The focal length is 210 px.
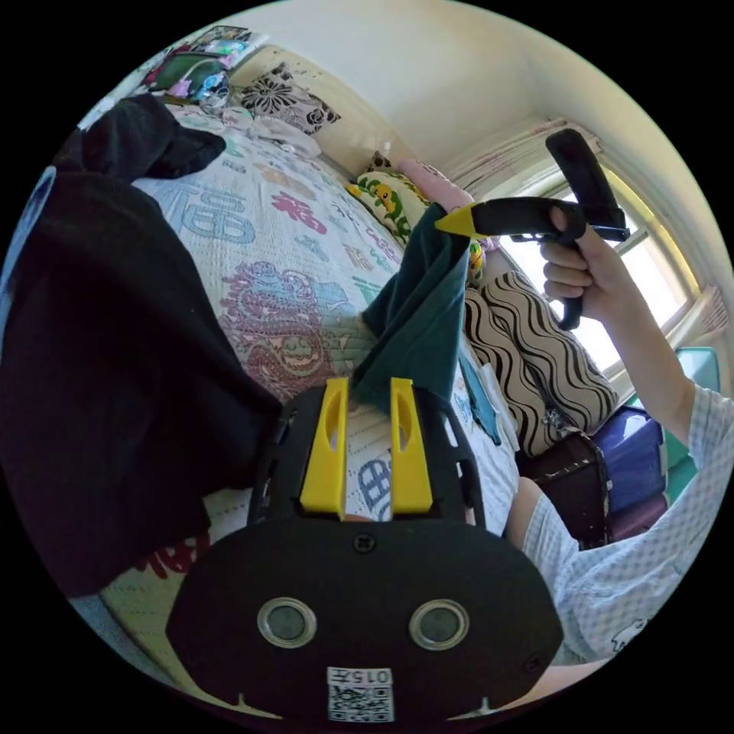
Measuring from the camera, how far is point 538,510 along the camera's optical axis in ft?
1.489

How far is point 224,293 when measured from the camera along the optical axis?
0.555 feet

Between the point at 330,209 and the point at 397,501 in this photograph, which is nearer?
the point at 397,501

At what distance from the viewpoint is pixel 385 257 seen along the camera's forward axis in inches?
24.86

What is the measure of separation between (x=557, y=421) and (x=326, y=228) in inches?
54.18

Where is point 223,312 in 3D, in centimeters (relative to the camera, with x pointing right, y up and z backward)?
(-13.2, 5.5, -16.2)

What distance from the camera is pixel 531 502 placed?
18.97 inches

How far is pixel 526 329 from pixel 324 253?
117.1 cm

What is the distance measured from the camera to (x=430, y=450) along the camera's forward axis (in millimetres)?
78

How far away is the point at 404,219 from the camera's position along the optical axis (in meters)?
1.042

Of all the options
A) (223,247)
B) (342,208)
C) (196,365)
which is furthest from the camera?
(342,208)

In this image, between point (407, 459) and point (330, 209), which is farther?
point (330, 209)

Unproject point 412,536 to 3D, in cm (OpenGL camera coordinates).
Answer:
(1.1, -4.2, -4.6)

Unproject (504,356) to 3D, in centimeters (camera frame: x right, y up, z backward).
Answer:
(73.5, 9.4, -105.7)

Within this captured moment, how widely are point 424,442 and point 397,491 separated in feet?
0.078

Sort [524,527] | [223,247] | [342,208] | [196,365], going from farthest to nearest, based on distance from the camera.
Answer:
[342,208]
[524,527]
[223,247]
[196,365]

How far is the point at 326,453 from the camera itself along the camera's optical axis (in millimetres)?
77

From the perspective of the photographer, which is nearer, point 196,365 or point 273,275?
point 196,365

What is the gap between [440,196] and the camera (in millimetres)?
1004

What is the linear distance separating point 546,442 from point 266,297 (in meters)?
1.330

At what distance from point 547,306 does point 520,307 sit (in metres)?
0.182

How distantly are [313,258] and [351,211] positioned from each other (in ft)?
1.799

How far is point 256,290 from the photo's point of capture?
20.1 centimetres
